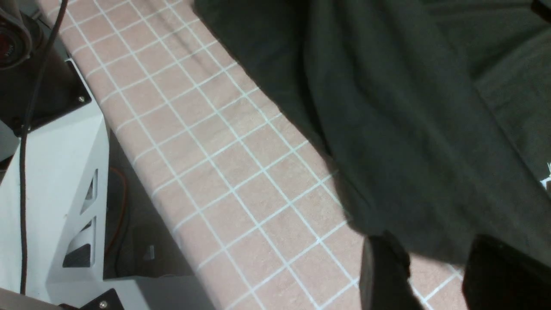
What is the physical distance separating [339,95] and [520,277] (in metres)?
0.388

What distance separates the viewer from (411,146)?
1.380ft

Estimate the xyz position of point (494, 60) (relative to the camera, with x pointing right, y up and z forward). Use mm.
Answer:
(250, 121, 466)

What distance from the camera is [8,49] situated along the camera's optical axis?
383 mm

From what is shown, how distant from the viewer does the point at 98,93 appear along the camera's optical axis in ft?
1.591

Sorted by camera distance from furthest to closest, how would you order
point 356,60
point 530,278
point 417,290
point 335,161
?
1. point 356,60
2. point 335,161
3. point 417,290
4. point 530,278

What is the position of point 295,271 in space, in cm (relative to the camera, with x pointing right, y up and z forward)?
(1.2, -10.4, 37.1)

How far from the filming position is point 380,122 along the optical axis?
43.6 cm

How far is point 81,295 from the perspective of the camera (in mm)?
503

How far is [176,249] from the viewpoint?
1.304ft

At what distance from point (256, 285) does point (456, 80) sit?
1.055 ft

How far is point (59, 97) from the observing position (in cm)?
46.0

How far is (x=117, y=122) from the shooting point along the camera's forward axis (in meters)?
0.463

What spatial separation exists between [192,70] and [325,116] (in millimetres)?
182

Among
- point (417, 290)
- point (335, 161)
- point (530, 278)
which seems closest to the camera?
point (530, 278)

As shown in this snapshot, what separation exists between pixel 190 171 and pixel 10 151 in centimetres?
23.0

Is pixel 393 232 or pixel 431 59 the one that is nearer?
pixel 393 232

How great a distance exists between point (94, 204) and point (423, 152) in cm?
41.1

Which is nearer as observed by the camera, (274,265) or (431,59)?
(274,265)

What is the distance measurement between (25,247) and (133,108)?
0.197 meters

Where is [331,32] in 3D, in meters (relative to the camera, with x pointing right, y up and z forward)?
(0.062, 0.168, 0.506)

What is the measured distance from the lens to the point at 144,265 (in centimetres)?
114.1
